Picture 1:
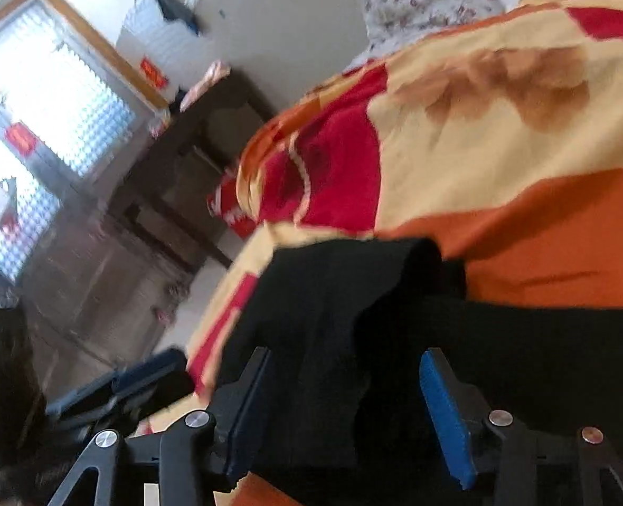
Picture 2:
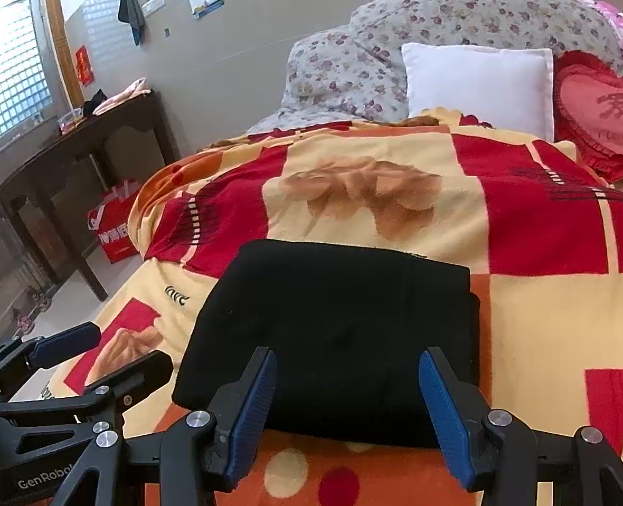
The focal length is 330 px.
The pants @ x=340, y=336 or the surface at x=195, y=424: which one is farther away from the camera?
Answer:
the pants @ x=340, y=336
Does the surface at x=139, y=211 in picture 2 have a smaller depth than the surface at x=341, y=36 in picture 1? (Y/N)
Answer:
Y
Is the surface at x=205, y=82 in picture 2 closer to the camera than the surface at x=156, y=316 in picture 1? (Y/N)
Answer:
Y
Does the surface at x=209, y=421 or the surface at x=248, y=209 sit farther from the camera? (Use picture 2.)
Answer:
the surface at x=248, y=209
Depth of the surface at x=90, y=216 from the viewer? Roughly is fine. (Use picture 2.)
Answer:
1434 mm
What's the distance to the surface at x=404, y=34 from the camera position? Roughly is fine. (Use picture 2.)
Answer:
752 mm
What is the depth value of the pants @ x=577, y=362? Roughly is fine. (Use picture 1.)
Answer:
100 mm
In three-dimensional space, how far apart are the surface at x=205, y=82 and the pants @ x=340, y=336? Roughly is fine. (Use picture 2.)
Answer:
1572 mm
